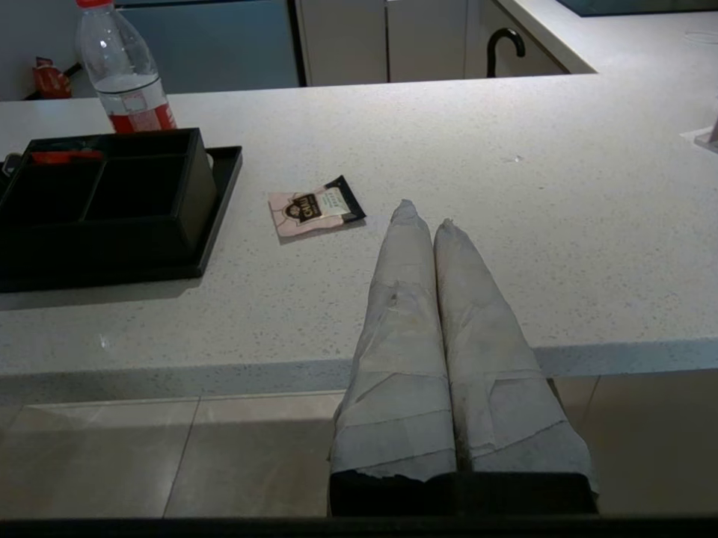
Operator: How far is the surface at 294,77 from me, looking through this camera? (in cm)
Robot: 208 cm.
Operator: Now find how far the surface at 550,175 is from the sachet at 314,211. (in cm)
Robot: 28 cm.
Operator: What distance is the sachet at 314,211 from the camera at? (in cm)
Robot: 51 cm.
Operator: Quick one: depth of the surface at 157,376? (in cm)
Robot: 37 cm.
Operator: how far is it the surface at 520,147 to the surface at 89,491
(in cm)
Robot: 134 cm.
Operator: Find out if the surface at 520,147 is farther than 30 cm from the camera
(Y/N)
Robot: Y.
